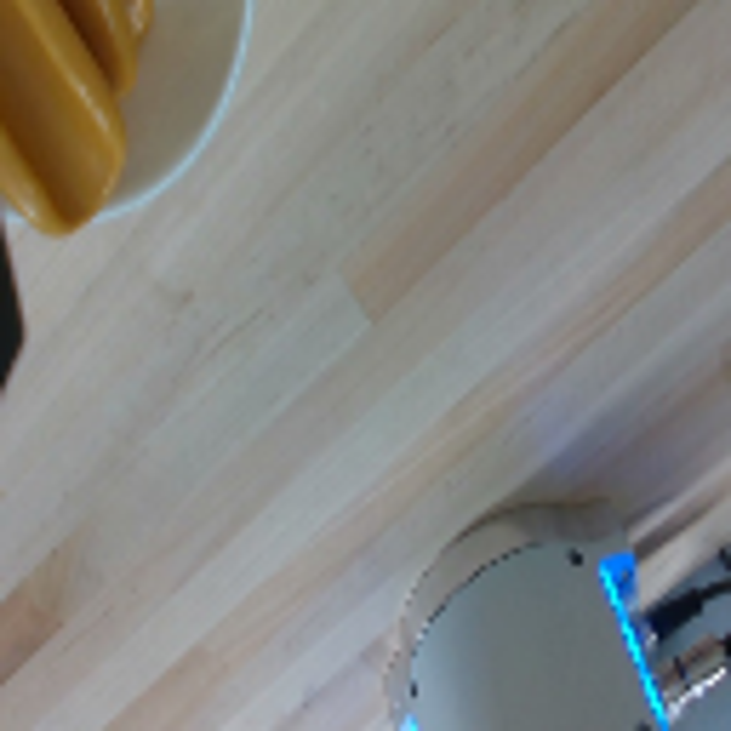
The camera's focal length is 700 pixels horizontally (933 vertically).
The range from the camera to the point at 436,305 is 33.6 cm.
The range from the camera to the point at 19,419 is 30.7 cm.
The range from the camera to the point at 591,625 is 41.9 cm.
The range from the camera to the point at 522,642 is 41.6 cm.
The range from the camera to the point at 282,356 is 32.8 cm.
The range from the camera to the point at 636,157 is 31.9 cm.
